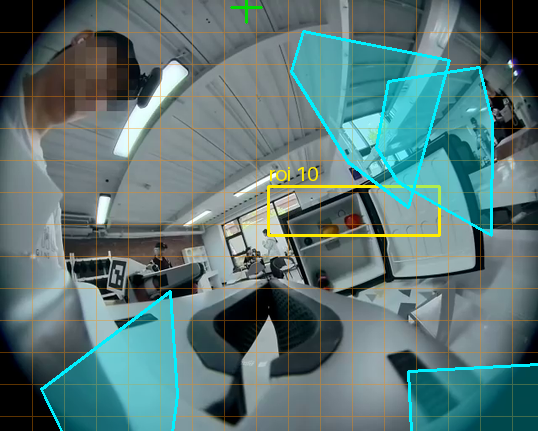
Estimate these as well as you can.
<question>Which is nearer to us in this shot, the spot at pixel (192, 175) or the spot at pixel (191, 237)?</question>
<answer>The spot at pixel (192, 175).</answer>
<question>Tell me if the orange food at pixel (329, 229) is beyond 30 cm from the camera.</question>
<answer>Yes.</answer>
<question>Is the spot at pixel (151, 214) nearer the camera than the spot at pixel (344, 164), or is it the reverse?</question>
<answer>The spot at pixel (151, 214).</answer>
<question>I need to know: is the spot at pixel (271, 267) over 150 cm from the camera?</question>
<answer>Yes.</answer>
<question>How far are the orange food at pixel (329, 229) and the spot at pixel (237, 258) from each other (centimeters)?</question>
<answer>429 cm.</answer>
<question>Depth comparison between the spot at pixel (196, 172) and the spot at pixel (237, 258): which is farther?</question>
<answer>The spot at pixel (237, 258).</answer>
